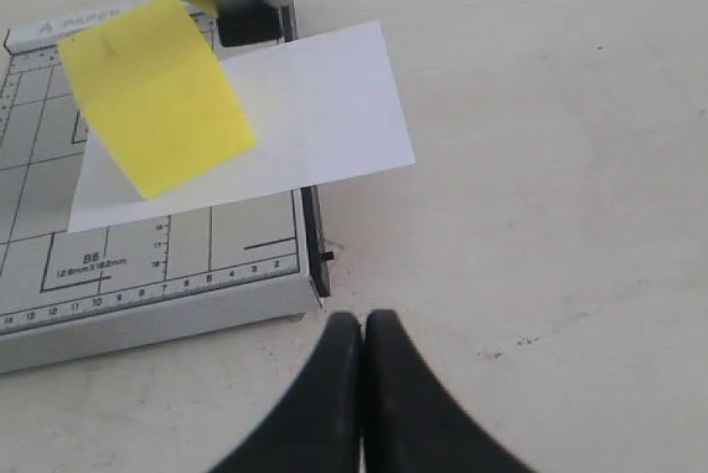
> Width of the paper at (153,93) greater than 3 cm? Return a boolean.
True
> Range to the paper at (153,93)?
About 259 mm
